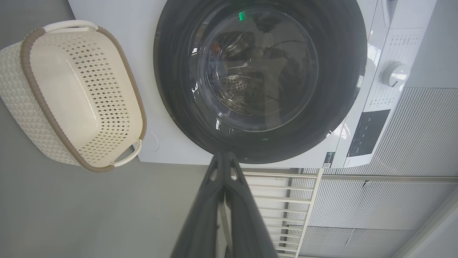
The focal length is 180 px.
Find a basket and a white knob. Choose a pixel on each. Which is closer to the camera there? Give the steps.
Basket: pixel (70, 96), depth ≈ 42.0 cm
White knob: pixel (396, 72), depth ≈ 34.7 cm
Depths: 34.7 < 42.0
Closer to the camera: white knob
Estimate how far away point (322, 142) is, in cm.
47.1
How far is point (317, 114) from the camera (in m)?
0.413
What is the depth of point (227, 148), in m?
0.489
